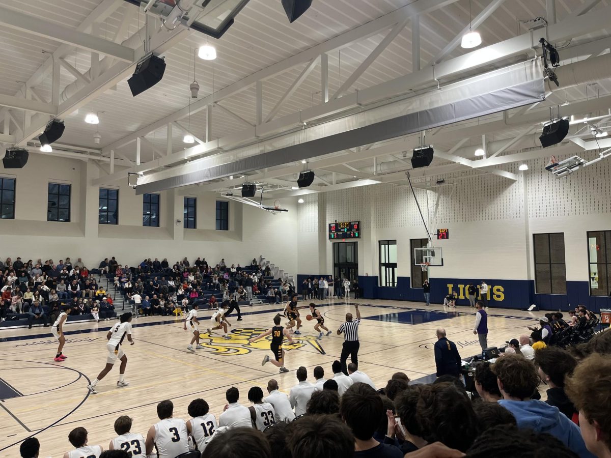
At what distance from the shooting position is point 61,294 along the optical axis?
20.5m

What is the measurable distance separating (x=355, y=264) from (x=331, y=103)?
21383 mm

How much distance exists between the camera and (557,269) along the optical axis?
22.5 metres

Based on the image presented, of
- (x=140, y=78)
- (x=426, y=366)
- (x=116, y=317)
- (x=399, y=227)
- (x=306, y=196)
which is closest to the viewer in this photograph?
(x=140, y=78)

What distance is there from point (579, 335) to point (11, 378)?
14295mm

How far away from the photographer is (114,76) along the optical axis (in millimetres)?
9117

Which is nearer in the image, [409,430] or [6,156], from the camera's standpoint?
[409,430]

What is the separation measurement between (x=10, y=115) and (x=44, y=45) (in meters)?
5.24

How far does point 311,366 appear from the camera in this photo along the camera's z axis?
1115 centimetres

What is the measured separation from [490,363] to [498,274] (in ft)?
72.3

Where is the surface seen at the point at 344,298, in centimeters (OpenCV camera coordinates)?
(276, 493, 3050)

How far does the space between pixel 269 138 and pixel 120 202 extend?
16946mm

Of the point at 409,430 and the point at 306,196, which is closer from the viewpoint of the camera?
the point at 409,430

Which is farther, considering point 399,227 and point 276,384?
point 399,227

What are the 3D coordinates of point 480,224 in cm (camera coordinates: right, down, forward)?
(1009, -28, 2475)

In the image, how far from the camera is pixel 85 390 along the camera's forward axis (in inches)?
370

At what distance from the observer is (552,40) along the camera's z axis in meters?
7.35

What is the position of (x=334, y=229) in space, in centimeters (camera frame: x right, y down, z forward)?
(212, 6, 3166)

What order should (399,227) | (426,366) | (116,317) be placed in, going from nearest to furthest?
1. (426,366)
2. (116,317)
3. (399,227)

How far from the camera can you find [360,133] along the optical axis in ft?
34.5

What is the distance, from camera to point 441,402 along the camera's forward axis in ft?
8.23

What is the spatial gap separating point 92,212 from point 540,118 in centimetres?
2301

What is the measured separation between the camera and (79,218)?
2505 centimetres
